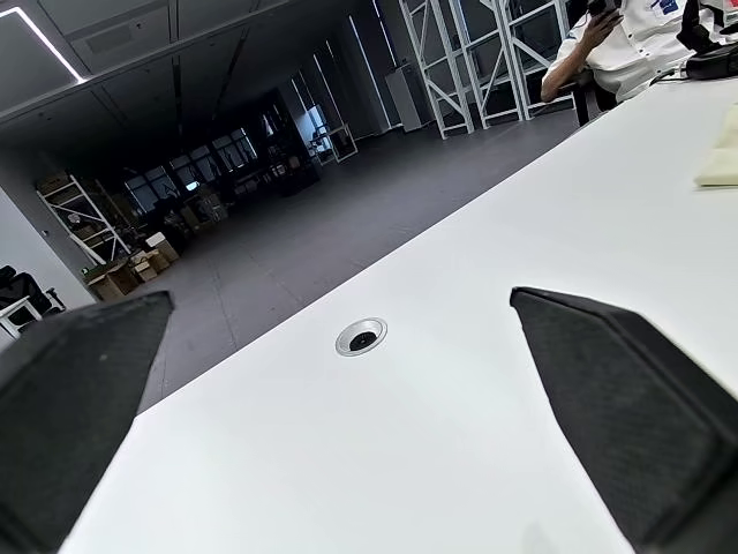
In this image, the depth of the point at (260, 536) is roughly 23.1 cm.
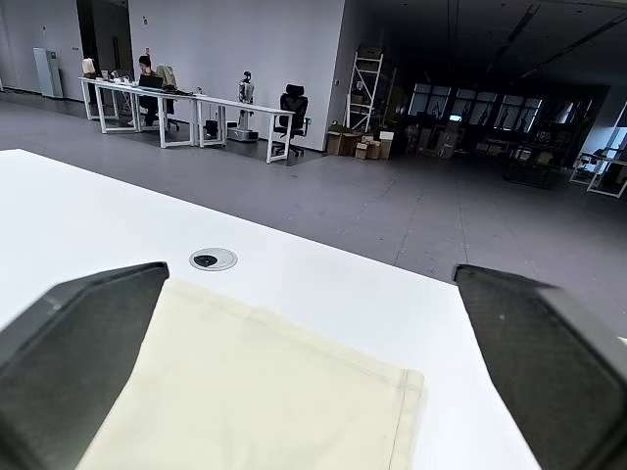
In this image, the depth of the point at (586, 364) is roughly 5.0 cm.
